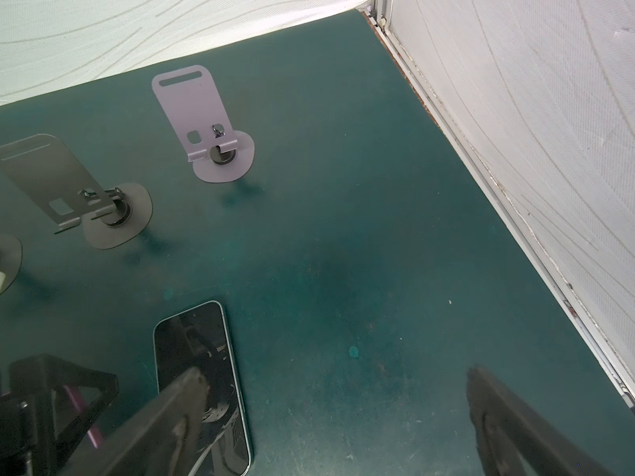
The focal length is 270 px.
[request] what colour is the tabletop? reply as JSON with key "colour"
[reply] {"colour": "dark green"}
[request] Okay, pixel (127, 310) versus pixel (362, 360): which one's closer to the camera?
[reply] Pixel (362, 360)
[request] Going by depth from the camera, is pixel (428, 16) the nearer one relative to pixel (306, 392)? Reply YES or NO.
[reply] NO
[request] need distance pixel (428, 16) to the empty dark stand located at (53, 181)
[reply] 52.8 centimetres
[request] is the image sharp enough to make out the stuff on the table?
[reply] Yes, the objects on the table are reasonably clear, though the gripper fingers at the bottom are blurry.
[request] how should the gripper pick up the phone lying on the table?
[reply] Gently, by its long side edges.
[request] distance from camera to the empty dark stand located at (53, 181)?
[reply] 27.6 centimetres
